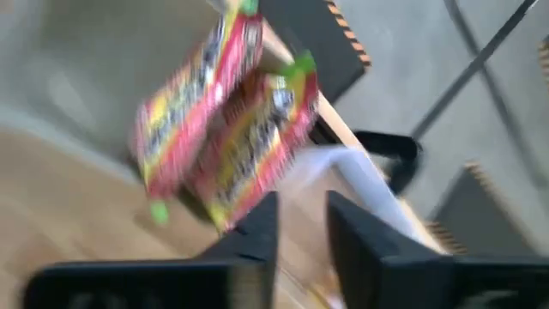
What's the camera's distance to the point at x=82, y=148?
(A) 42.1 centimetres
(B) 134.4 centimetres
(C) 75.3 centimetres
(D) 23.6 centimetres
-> D
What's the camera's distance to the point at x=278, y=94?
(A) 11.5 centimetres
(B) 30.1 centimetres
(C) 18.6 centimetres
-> C
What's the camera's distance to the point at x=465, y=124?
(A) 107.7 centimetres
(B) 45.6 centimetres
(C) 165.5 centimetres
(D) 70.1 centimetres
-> C
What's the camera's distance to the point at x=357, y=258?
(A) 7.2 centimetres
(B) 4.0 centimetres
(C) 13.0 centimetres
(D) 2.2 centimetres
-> A
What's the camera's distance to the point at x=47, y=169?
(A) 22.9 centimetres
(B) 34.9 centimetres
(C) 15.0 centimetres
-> A
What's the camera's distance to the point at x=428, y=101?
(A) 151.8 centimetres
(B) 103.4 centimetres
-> A
